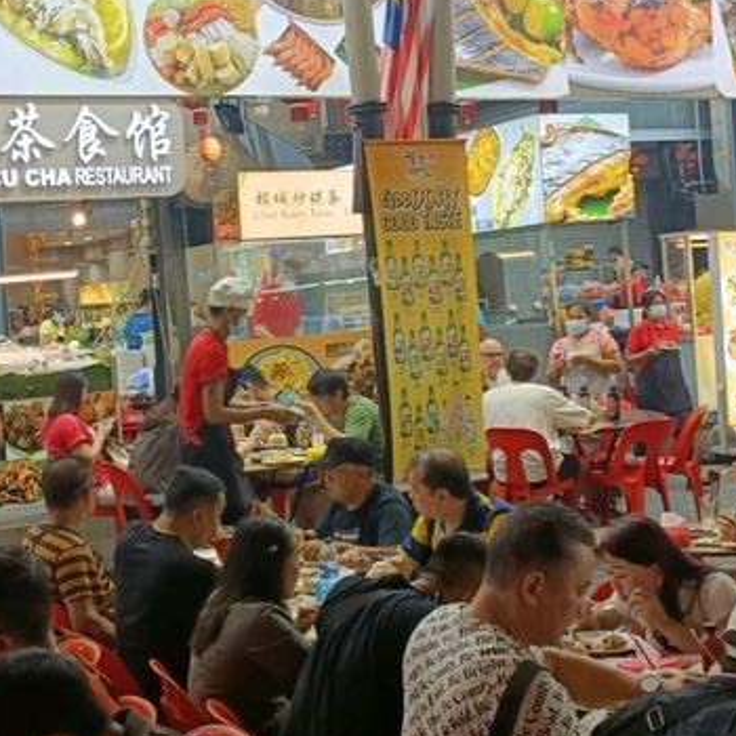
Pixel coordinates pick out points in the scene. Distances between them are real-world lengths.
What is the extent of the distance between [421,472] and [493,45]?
4231 mm

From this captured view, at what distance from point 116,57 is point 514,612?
5367mm

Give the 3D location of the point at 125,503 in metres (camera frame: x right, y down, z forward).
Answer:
(-1.49, 0.83, 7.93)

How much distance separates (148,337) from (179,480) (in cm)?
1004

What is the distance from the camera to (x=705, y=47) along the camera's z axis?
9332 millimetres

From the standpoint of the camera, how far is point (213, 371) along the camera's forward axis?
24.2ft

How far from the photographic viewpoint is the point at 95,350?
10324mm

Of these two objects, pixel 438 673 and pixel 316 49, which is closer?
pixel 438 673

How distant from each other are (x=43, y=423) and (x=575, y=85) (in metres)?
4.30

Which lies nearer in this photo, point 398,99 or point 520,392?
point 398,99

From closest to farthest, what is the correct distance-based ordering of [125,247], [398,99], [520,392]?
[398,99], [520,392], [125,247]

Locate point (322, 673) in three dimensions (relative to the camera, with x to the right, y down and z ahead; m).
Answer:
(-0.12, 0.77, 3.31)

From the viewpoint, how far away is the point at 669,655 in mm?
4040

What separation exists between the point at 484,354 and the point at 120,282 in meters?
9.21

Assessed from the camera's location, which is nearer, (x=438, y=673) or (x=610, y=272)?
(x=438, y=673)

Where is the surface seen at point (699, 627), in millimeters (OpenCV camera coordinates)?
(1004, 788, 4116)

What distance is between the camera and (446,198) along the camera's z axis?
6.89m

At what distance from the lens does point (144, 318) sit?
15.0 meters

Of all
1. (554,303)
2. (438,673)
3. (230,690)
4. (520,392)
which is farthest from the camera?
(554,303)

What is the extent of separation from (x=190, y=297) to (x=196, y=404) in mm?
7720

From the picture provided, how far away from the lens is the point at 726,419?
12257mm

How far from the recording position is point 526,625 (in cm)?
292

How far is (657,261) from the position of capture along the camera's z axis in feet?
69.8
